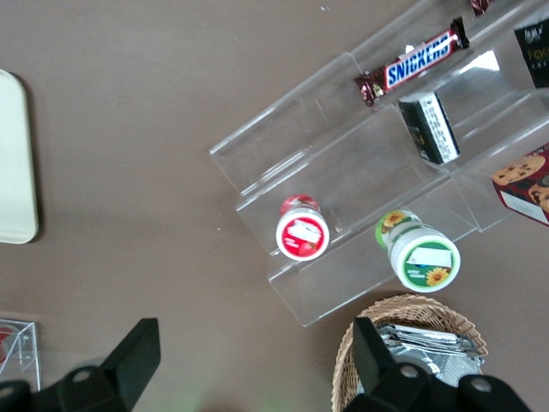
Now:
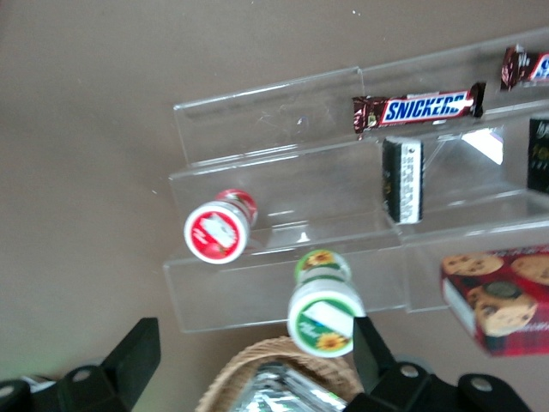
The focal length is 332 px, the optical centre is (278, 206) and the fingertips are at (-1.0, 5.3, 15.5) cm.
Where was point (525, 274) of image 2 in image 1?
out of view
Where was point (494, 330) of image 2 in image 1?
out of view
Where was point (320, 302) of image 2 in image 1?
[416, 249]
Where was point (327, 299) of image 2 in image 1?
[421, 244]
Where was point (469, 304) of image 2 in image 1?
[533, 201]
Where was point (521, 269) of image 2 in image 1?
out of view
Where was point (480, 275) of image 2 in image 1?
[532, 175]
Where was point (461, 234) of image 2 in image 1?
[498, 150]
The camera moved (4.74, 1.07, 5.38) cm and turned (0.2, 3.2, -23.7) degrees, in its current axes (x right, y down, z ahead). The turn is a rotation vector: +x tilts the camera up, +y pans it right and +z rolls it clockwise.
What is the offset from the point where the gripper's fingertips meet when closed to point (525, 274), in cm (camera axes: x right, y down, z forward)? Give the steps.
In image 1: out of view, so can't triangulate
Depth by eye ≈ 24.7 cm
Right of the camera ≈ 18.6 cm
Down from the camera ≈ 5.1 cm
From the fingertips = (right, down, depth) − fingertips = (18.6, 5.1, 24.7) − (-1.0, 5.3, 15.5) = (19.6, -0.2, 9.2) cm
Between the fingers? no
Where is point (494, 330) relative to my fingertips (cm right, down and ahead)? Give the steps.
In image 1: out of view, so can't triangulate
Depth by eye ≈ 22.1 cm
Right of the camera ≈ 14.6 cm
Down from the camera ≈ 8.4 cm
From the fingertips = (right, down, depth) − fingertips = (14.6, 8.4, 22.1) − (-1.0, 5.3, 15.5) = (15.6, 3.1, 6.6) cm
Between the fingers? no
